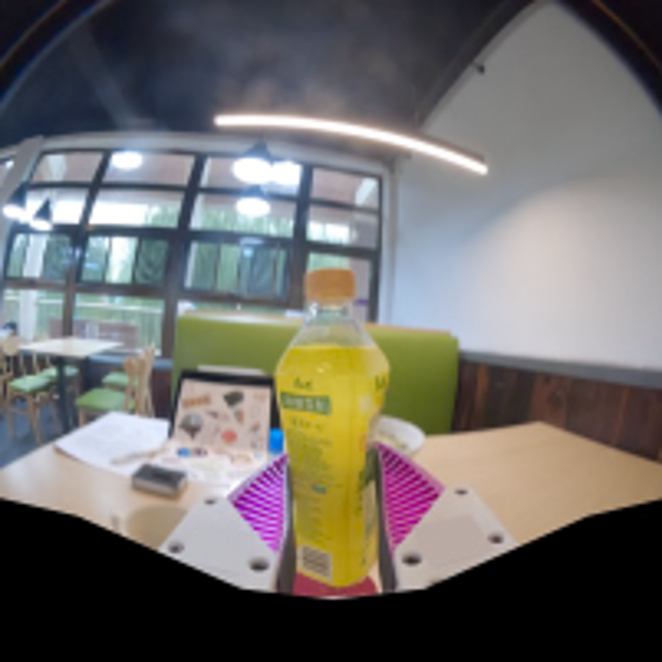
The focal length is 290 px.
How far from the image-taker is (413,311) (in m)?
2.489

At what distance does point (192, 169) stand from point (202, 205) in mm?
505

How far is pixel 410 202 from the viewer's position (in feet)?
8.736

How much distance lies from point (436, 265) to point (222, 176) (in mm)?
2542

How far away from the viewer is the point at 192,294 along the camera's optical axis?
9.173 ft

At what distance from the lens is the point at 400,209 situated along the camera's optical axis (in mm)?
2938

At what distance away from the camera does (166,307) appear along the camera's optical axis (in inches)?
106.51

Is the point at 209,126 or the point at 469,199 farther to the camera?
the point at 209,126

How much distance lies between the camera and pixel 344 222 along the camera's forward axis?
3.271 metres

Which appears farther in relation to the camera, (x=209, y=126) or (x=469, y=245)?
(x=209, y=126)

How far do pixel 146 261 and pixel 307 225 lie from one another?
1871 millimetres

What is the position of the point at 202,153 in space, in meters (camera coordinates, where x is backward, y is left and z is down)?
(-2.640, 1.510, -2.096)

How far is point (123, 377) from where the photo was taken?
209.5 cm

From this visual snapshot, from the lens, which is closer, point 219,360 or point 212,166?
point 219,360

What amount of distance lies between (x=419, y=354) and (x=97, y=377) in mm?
2945

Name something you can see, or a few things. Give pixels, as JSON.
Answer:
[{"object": "yellow cap", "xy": [334, 288]}, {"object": "bottle", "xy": [331, 433]}, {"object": "table", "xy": [574, 466]}]

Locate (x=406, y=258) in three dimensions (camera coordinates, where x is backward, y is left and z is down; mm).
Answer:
(-2725, -747, -721)

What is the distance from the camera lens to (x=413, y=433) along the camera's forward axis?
1.449ft
